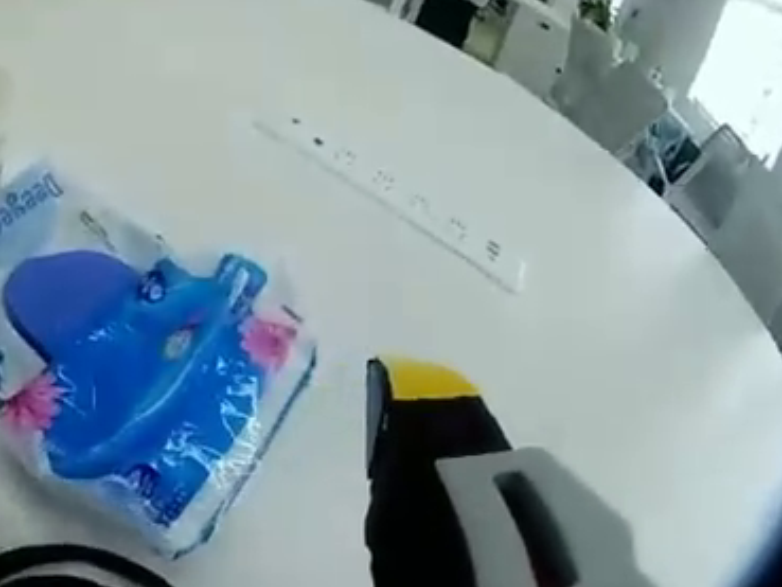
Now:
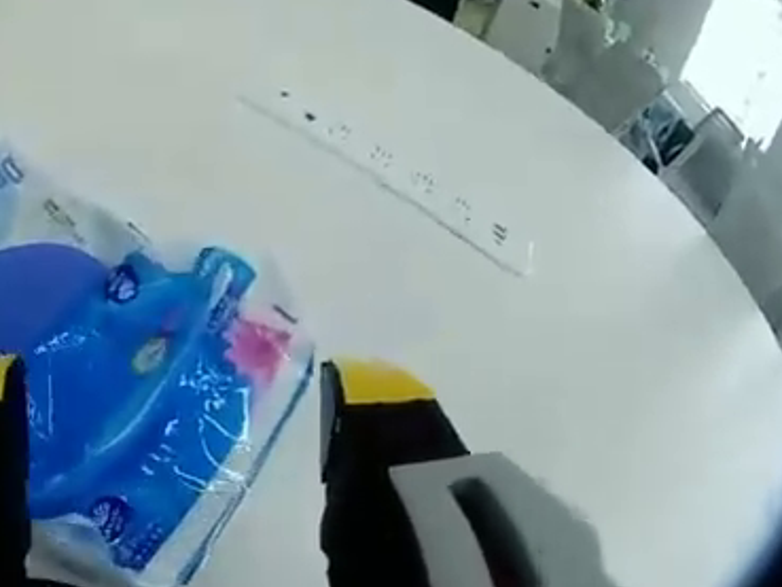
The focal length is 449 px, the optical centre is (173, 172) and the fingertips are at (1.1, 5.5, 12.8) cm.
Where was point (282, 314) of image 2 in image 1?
[290, 313]
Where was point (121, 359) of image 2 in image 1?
[152, 348]
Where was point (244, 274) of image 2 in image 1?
[258, 277]
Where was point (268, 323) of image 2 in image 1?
[277, 321]
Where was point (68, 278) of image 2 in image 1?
[104, 281]
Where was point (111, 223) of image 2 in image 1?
[141, 235]
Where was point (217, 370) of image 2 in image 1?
[234, 358]
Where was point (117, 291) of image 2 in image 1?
[149, 292]
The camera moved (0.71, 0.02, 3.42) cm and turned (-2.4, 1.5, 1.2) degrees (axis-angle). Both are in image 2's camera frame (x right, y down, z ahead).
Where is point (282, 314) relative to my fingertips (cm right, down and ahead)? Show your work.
Same point in image 1: (290, 313)
Lens distortion: too large to triangulate
Estimated depth ≈ 19.4 cm
Right of the camera ≈ 5.0 cm
Down from the camera ≈ 6.5 cm
From the fingertips = (right, down, depth) − fingertips = (5.0, 6.5, 19.4) − (1.1, 5.5, 12.8) = (3.9, 1.0, 6.6) cm
Between the fingers? no
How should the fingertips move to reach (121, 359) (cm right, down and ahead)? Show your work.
Same point in image 1: (152, 348)
Lens distortion: small
With the camera's turn undone = (152, 348) rotated by (2.4, -1.5, -1.2) degrees = (144, 327)
Disparity in y = 327 − 359 = -32 px
Pixels from centre = 327 − 172 = 155 px
Depth = (focal length × move down − pixels from centre × move ahead) ÷ disparity = (449 × 0.02 − 155 × 3.42) ÷ (-32) = (8.98 − 530.1) ÷ (-32) = -521.12 ÷ (-32) = 16.3 cm
Right of the camera ≈ -2.0 cm
Down from the camera ≈ 7.3 cm
From the fingertips = (right, down, depth) − fingertips = (-2.0, 7.3, 16.3) − (1.1, 5.5, 12.8) = (-3.1, 1.8, 3.5) cm
Between the fingers? no
